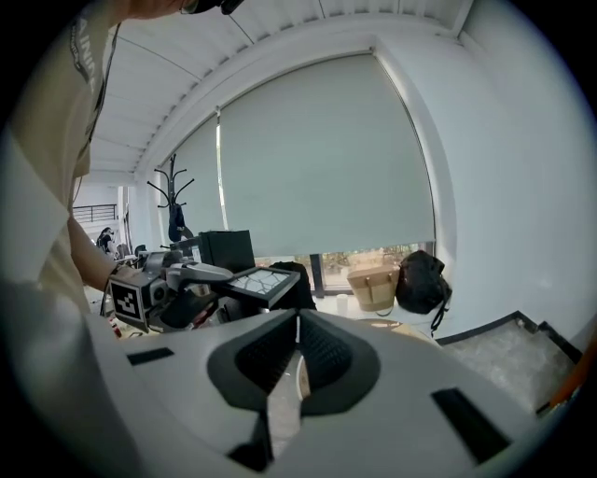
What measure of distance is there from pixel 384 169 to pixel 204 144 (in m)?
1.888

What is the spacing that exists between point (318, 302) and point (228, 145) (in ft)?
5.560

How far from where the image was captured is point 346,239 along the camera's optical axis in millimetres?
947

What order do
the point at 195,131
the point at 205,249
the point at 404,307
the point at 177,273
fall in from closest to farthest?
1. the point at 177,273
2. the point at 205,249
3. the point at 404,307
4. the point at 195,131

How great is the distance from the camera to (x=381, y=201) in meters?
0.842

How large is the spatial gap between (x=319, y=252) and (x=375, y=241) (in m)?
0.399

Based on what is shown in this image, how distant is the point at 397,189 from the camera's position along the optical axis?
2.614 feet

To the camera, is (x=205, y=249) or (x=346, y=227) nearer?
(x=205, y=249)

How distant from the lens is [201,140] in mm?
1326

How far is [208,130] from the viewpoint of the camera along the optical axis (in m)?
1.268

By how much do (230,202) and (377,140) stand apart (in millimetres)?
1316

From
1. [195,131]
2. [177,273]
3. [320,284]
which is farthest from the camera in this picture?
[195,131]

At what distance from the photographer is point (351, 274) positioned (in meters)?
0.889

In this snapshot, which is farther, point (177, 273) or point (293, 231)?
point (293, 231)

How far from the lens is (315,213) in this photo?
0.996 m

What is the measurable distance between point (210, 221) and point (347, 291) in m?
1.526

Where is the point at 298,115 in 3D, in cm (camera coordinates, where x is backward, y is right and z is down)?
(-92.9, -0.3, -100.0)

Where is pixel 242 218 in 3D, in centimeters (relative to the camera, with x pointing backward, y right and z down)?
(-121.4, -50.7, -17.9)

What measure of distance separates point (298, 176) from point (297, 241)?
1.592ft

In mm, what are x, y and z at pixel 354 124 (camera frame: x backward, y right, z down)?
(-819, 395, -825)

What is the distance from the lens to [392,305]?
0.796 metres

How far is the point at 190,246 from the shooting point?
0.641 meters

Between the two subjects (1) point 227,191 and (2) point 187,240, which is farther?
(1) point 227,191
